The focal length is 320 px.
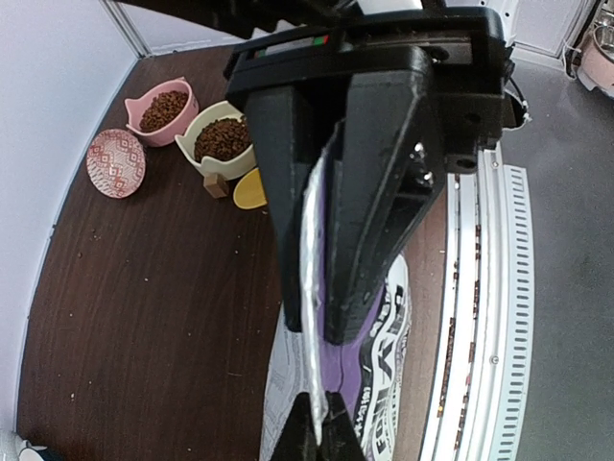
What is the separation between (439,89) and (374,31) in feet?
0.096

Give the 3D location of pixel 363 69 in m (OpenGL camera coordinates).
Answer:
(0.013, 0.048, -0.082)

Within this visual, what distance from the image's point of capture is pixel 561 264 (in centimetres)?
35.9

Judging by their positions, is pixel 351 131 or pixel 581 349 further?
pixel 581 349

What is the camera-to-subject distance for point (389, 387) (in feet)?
0.512

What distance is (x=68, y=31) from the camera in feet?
1.462

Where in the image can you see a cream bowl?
[197, 156]

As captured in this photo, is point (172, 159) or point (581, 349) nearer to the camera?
point (581, 349)

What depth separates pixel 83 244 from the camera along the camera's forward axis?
47.7cm

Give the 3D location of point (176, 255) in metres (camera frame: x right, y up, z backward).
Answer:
(-0.204, -0.023, -0.441)

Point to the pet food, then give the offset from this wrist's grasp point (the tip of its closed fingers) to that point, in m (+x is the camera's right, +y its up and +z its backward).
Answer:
(223, 139), offset (-0.136, 0.199, -0.347)

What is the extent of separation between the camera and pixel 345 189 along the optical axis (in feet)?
0.284

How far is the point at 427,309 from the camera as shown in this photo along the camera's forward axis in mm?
372

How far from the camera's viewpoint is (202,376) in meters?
0.378

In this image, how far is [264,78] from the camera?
0.098 meters

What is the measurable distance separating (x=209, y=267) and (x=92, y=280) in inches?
9.06

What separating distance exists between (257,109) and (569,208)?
0.491 metres

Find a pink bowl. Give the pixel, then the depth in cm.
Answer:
[158,137], 47.3 cm

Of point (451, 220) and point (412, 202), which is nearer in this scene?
point (412, 202)

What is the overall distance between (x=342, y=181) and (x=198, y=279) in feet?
1.260
